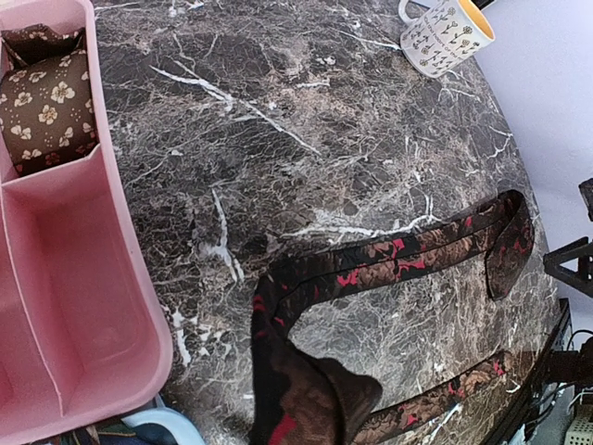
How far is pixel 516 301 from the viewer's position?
15.82 inches

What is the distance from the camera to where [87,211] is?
0.181 metres

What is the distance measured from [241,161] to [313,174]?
0.066 m

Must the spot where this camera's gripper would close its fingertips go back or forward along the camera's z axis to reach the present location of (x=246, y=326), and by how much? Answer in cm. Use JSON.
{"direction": "forward", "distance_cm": 13.0}

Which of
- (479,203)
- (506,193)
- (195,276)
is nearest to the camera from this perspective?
(195,276)

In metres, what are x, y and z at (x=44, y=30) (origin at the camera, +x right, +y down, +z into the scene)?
(-0.128, -0.101, 0.110)

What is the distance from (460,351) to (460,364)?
0.016m

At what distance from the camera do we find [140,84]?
0.223 m

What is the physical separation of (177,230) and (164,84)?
12.3cm

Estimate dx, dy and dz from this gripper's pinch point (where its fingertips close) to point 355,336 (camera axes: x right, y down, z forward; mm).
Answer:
(55, 43, 168)

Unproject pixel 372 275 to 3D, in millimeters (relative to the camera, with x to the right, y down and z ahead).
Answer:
(76, 47, 279)

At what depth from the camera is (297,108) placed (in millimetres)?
287

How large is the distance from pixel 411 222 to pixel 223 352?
0.228 metres

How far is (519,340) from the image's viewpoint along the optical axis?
39.1 centimetres

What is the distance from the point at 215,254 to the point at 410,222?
0.206m

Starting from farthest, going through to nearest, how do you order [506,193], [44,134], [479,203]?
[506,193]
[479,203]
[44,134]

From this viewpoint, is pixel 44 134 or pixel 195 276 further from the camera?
pixel 195 276

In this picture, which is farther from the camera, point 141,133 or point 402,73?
point 402,73

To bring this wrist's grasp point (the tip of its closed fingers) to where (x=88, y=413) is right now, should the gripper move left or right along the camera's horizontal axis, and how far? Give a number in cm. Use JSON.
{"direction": "left", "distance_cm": 8.7}

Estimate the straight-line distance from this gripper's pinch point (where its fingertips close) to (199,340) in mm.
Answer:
133

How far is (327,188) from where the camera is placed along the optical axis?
280 millimetres

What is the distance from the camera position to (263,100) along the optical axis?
0.271m

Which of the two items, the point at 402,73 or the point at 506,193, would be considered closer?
the point at 402,73

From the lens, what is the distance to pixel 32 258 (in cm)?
14.0

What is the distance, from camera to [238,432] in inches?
7.85

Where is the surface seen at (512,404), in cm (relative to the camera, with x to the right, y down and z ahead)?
(35.6, 28.7, 36.0)

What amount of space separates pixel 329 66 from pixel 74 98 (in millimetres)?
265
